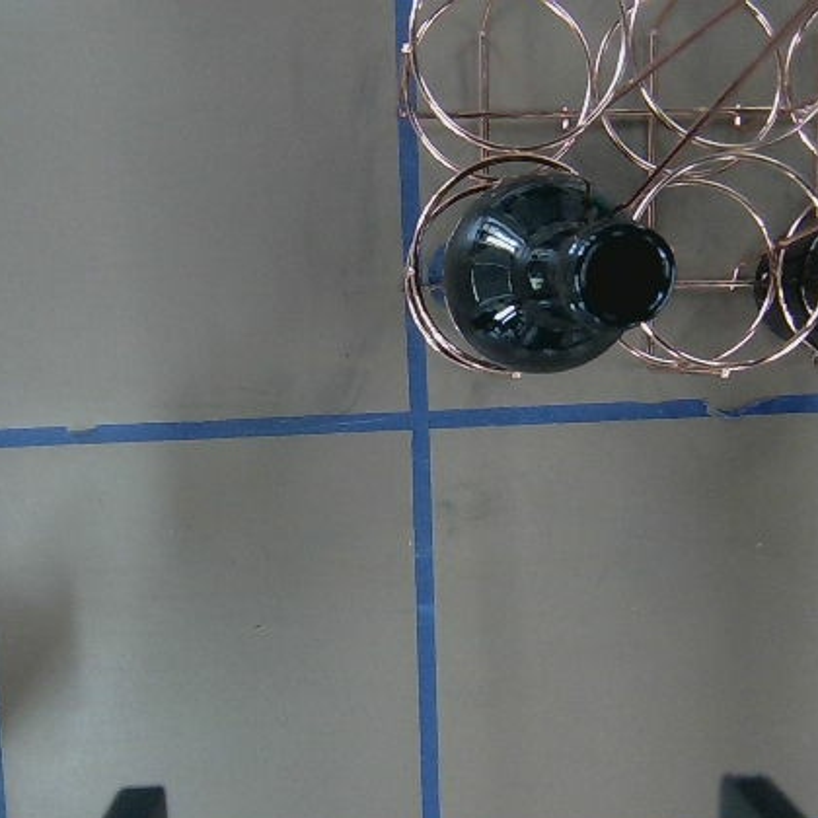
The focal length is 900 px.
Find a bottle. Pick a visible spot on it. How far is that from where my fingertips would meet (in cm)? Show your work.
Where the fingertips would meet: pixel (438, 800), depth ≈ 16.0 cm
Bottle: pixel (536, 312), depth ≈ 29.6 cm
Forward = object depth - fingertip depth = 29.6 - 16.0 = 13.6 cm
Right of the fingertips ≈ 4.1 cm
Down from the fingertips ≈ -10.9 cm
Distance = sqrt(forward^2 + right^2 + down^2) = sqrt(13.6^2 + 4.1^2 + (-10.9)^2) = 17.9 cm
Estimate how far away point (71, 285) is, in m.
0.48
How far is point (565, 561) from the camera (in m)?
0.49
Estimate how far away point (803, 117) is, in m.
0.46
